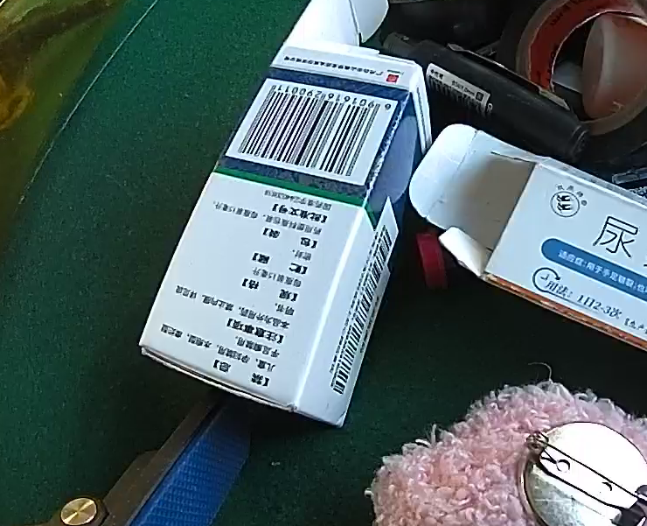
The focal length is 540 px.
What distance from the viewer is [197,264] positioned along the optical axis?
113mm

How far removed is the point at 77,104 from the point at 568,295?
0.791 ft

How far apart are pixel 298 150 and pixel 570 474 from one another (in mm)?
84

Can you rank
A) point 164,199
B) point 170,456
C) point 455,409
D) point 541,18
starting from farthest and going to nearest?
point 164,199
point 541,18
point 455,409
point 170,456

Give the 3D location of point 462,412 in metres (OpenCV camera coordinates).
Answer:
(0.031, 0.036, 0.122)

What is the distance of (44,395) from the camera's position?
155 mm

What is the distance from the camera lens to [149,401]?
0.14 meters

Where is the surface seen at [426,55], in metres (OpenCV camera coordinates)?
(0.030, -0.065, 0.158)

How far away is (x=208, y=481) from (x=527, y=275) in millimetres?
82

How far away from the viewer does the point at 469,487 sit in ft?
0.27

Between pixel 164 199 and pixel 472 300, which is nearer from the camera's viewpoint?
pixel 472 300

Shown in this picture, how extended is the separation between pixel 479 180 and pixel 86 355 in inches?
5.04

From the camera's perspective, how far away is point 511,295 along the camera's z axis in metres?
0.13

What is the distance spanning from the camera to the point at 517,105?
0.14 m

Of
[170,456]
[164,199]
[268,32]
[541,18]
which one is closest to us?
[170,456]

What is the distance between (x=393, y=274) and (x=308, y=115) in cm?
4.7

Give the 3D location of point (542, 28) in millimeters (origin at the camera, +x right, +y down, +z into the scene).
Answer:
(63, -72, 143)

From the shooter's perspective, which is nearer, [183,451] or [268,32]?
[183,451]

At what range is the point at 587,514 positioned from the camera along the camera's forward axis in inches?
2.90

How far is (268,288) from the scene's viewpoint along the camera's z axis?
0.11 m

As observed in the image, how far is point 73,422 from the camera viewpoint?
0.15m

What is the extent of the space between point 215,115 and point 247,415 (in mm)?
124

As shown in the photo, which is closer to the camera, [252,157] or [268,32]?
[252,157]
